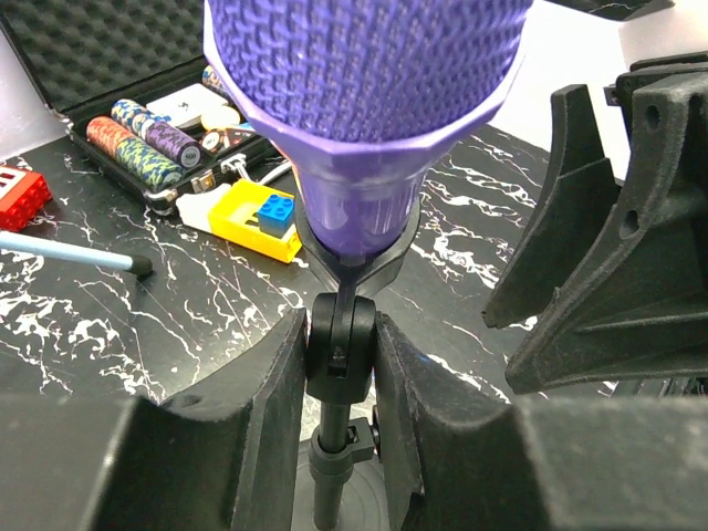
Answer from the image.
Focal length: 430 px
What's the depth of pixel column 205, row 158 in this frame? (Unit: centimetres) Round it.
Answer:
About 54 centimetres.
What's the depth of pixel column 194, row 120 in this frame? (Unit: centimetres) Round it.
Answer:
About 58 centimetres.
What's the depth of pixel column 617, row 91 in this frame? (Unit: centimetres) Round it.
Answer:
About 18 centimetres.
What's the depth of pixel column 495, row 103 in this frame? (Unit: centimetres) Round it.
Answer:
About 7 centimetres.
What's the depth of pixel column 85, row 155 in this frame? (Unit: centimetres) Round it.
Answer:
About 56 centimetres.
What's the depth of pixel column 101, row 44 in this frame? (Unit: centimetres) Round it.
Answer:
About 55 centimetres.
